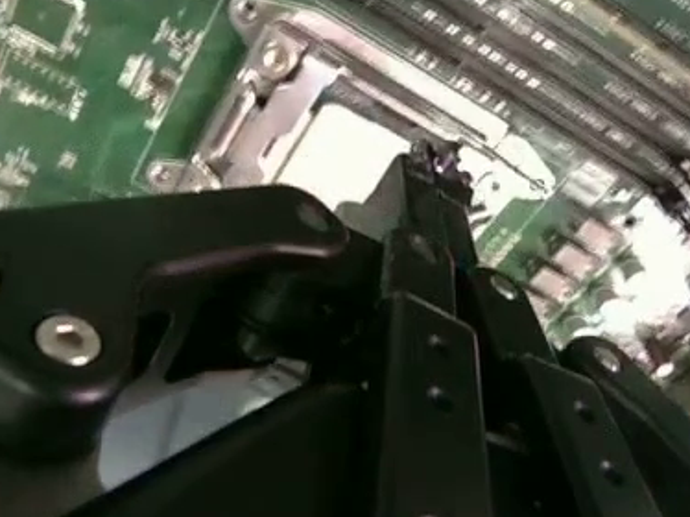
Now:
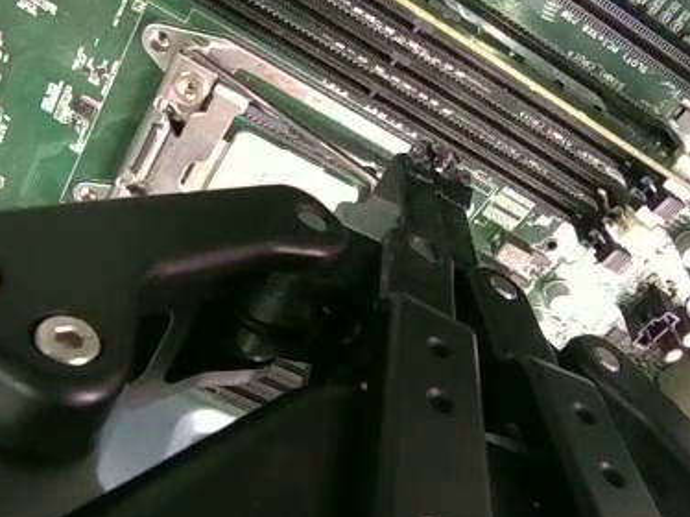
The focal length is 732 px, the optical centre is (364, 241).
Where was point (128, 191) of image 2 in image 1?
[202, 169]
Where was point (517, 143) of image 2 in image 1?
[602, 115]
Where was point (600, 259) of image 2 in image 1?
[687, 232]
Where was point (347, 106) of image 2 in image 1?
[434, 77]
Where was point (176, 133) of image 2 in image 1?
[259, 107]
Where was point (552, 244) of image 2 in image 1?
[630, 221]
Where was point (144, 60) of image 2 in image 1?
[228, 32]
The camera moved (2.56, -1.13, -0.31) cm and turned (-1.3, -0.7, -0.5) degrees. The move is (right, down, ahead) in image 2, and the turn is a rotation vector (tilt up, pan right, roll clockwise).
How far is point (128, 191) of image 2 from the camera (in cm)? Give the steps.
In image 1: (202, 169)
Lens distortion: small
With the camera's turn undone = (202, 169) rotated by (1.3, 0.7, 0.5) degrees = (212, 151)
Shift in x = 212 - 128 = 84 px
Pixels from centre = 212 - 364 = -152 px
Depth = (focal length * move right - pixels from centre * move ahead) / shift = (732 * 2.56 - (-152) * (-0.31)) / 84 = (1873.92 - 47.12) / 84 = 1826.8 / 84 = 21.7 cm
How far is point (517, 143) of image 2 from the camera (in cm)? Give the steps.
In image 1: (602, 115)
Lens distortion: small
With the camera's turn undone = (602, 115) rotated by (1.3, 0.7, 0.5) degrees = (614, 99)
Shift in x = 614 - 517 = 97 px
Pixels from centre = 614 - 364 = 250 px
Depth = (focal length * move right - pixels from centre * move ahead) / shift = (732 * 2.56 - 250 * (-0.31)) / 97 = (1873.92 - (-77.5)) / 97 = 1951.42 / 97 = 20.1 cm
